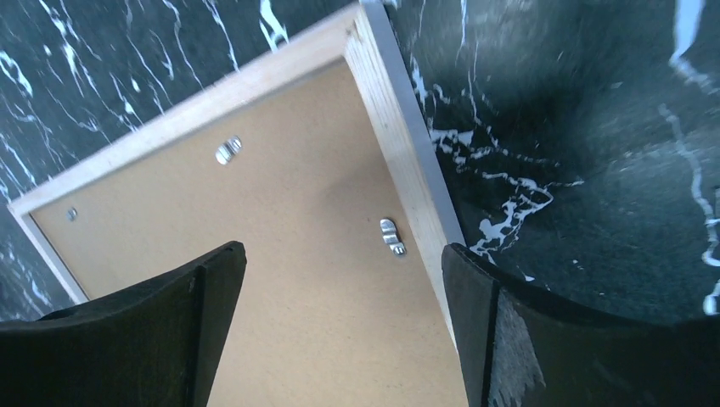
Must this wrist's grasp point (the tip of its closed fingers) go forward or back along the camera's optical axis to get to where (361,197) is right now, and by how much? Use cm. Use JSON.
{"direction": "forward", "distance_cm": 4.3}

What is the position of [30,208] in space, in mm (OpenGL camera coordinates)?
(-335, -1, -370)

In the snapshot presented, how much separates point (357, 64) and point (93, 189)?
0.269 m

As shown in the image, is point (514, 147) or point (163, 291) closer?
point (163, 291)

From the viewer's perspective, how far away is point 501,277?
0.102m

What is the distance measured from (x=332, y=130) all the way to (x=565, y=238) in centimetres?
11.8

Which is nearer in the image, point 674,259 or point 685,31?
point 685,31

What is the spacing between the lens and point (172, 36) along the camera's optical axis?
0.209 meters

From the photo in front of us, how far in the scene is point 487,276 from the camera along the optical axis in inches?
4.03

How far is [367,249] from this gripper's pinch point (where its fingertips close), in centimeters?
5.4

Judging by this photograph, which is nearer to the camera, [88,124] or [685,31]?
[685,31]

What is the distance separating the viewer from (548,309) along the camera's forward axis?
0.256ft

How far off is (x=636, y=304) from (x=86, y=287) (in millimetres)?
482

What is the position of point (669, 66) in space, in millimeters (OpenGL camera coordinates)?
(103, 47, -122)

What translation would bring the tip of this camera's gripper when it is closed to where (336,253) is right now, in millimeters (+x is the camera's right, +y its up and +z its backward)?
(-6, -9, -63)

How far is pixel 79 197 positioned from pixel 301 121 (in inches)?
10.12

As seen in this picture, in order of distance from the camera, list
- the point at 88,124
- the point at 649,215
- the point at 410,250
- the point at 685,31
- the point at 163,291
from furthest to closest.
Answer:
the point at 88,124
the point at 410,250
the point at 649,215
the point at 685,31
the point at 163,291

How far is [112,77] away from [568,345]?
29.7cm

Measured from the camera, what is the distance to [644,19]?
12.0cm

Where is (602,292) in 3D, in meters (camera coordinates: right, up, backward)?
(0.108, -0.038, -0.163)

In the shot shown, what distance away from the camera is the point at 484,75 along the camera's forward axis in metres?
0.147

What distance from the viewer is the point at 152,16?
21.0 centimetres

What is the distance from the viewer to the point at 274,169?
0.206m

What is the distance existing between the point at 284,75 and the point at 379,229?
0.089 meters

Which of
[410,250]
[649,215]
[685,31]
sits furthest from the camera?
[410,250]

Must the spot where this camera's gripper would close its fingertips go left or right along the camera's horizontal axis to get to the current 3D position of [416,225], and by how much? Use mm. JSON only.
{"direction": "right", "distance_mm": 35}

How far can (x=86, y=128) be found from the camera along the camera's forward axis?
28.6 centimetres
